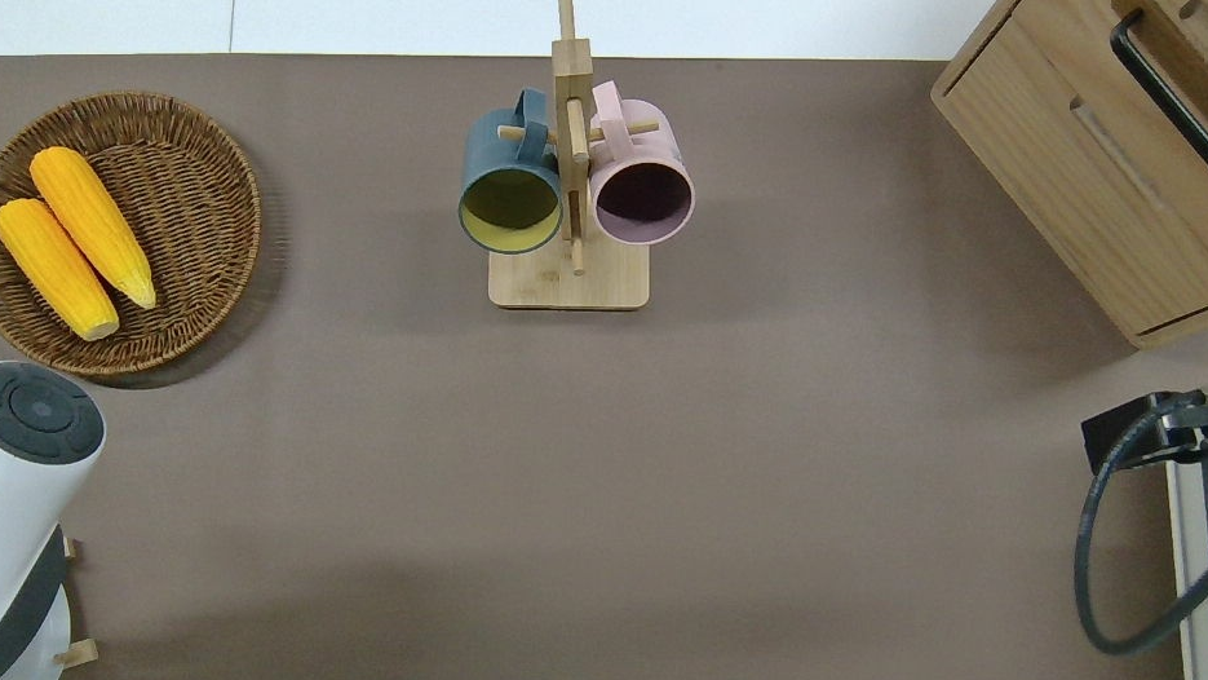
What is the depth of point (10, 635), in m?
0.444
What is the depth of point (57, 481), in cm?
47.0
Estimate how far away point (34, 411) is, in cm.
45.4
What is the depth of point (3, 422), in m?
0.438
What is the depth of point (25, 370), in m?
0.465
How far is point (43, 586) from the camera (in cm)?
46.7
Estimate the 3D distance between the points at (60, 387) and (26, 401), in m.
0.022
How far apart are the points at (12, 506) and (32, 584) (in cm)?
4.5
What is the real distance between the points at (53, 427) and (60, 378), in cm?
3.4
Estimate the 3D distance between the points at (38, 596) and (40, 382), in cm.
11.1
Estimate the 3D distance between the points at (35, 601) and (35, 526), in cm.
3.9
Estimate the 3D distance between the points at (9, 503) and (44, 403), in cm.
5.3
